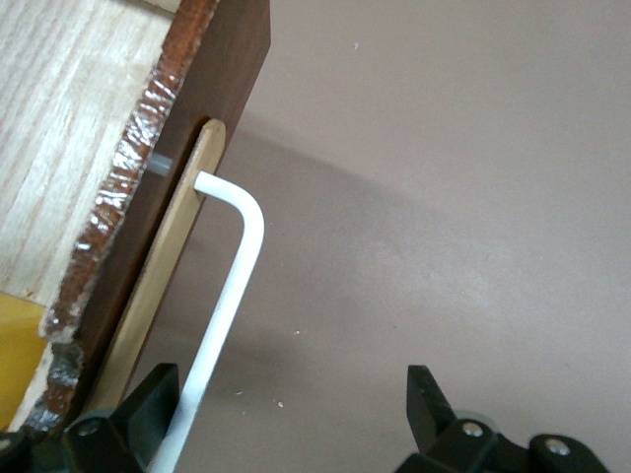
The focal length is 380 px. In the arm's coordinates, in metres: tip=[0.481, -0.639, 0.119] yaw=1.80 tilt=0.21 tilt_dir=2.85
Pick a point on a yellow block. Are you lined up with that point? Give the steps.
Yellow block: at (23, 347)
Where the gripper would land: (288, 338)
Offset right in the picture ≈ -0.109 m
Offset up in the picture ≈ 0.020 m (measured parallel to the ground, though from here the point appears below the landing spot)
Picture right, in the arm's axes = (cos(yaw), sin(yaw)) = (cos(1.80), sin(1.80)) = (-0.227, 0.974)
Picture up, in the arm's axes = (-sin(yaw), cos(yaw)) = (-0.974, -0.227)
Move = offset right * picture right + offset up * picture up = -0.109 * (-0.227, 0.974) + 0.020 * (-0.974, -0.227) = (0.005, -0.111) m
Goal = tip + move = (0.481, -0.639) + (0.005, -0.111) = (0.486, -0.750) m
Distance to move = sqrt(0.005^2 + (-0.111)^2) = 0.111 m
Lined up (within 0.02 m)? 0.111 >= 0.02, so no
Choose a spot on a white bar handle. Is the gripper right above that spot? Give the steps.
White bar handle: at (209, 184)
Where the gripper would land: (288, 338)
Offset right in the picture ≈ -0.031 m
Offset up in the picture ≈ 0.081 m
Picture right, in the arm's axes = (cos(yaw), sin(yaw)) = (cos(1.80), sin(1.80)) = (-0.227, 0.974)
Picture up, in the arm's axes = (-sin(yaw), cos(yaw)) = (-0.974, -0.227)
Move = offset right * picture right + offset up * picture up = -0.031 * (-0.227, 0.974) + 0.081 * (-0.974, -0.227) = (-0.072, -0.049) m
Goal = tip + move = (0.481, -0.639) + (-0.072, -0.049) = (0.409, -0.688) m
Distance to move = sqrt((-0.072)^2 + (-0.049)^2) = 0.087 m
Lined up (within 0.02 m)? 0.087 >= 0.02, so no
